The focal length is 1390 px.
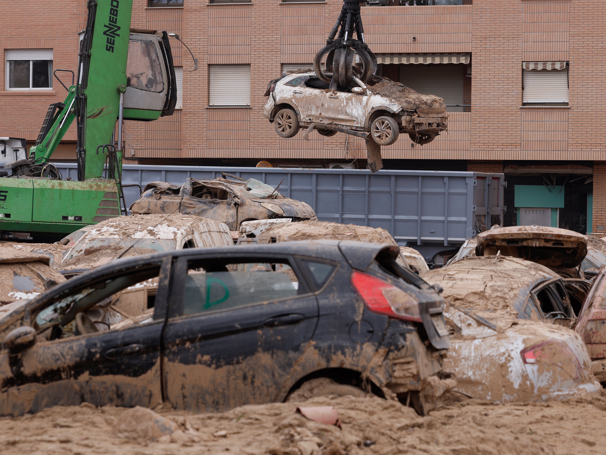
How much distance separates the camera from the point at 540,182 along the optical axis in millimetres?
51218

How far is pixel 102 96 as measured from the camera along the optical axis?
27890mm

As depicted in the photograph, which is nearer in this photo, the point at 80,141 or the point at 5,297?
the point at 5,297

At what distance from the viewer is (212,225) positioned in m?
21.9

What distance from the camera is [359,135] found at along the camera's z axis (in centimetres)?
2738

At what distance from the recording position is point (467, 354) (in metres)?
10.9

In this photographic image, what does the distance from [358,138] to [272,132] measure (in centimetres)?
330

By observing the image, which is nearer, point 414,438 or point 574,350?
point 414,438

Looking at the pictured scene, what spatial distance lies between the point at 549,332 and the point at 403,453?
3.52 meters

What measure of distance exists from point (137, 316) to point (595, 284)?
15.6 ft

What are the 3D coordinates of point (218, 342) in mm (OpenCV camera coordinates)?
(-526, 718, 8637)

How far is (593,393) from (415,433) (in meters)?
2.92

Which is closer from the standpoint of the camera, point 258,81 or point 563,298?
point 563,298

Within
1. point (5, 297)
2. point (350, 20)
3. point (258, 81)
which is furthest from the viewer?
point (258, 81)

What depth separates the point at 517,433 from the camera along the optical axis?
9.09m

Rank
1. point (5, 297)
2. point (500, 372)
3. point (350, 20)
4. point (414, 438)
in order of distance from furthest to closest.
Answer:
point (350, 20) > point (5, 297) > point (500, 372) > point (414, 438)

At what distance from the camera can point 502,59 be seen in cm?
4951

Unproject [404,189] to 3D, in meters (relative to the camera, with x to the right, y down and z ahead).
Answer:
(2.82, -1.06, 38.51)

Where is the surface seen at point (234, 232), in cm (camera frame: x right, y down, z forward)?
(-128, 9, 2570)

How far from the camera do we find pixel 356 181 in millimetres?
39209

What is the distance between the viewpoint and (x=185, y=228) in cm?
1976

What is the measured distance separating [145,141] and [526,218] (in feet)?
48.5

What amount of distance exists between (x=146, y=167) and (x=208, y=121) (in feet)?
38.5
